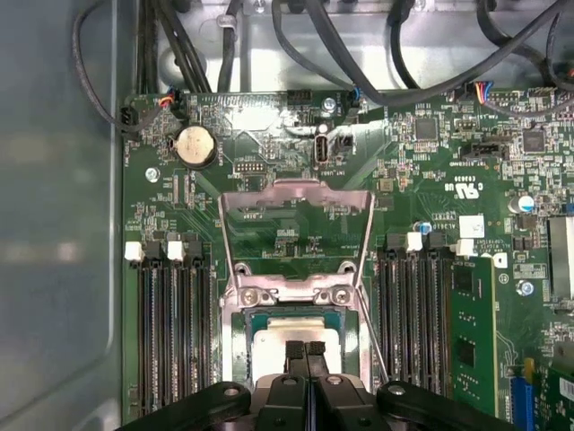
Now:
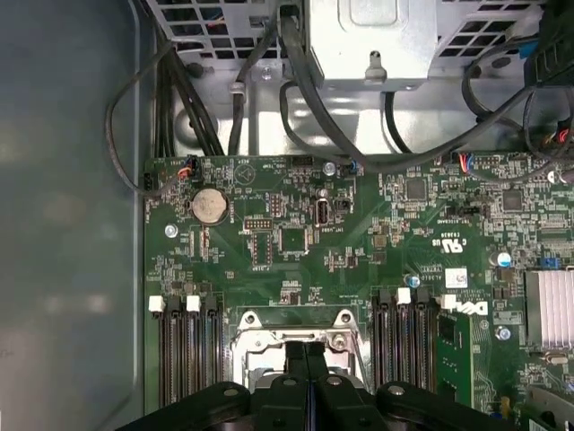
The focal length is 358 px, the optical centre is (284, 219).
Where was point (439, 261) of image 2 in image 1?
[453, 208]
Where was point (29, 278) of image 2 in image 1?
out of view
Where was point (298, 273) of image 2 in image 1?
[294, 221]
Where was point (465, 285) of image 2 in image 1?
[481, 234]
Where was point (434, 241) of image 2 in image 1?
[447, 186]
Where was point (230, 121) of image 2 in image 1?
[219, 59]
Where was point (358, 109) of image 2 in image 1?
[361, 45]
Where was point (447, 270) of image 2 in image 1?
[461, 218]
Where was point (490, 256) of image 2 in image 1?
[509, 202]
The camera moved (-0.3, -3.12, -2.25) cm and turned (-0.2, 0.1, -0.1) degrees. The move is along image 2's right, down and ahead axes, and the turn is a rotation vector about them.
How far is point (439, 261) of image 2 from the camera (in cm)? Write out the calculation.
Match in image 1: (453, 208)
Lens distortion: small
Without the rotation = (453, 208) rotated by (0.2, -0.1, 0.1) degrees = (452, 207)
Disparity in y = 207 − 261 = -54 px
Pixels from centre = 207 − 219 = -12 px
Depth = (focal length × move down − pixels from centre × move ahead) ÷ disparity = (358 × (-3.12) − (-12) × (-2.25)) ÷ (-54) = (-1116.96 − 27) ÷ (-54) = -1143.96 ÷ (-54) = 21.2 cm
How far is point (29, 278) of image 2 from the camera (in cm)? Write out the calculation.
Match in image 1: out of view, so can't triangulate
Depth ≈ 11.7 cm
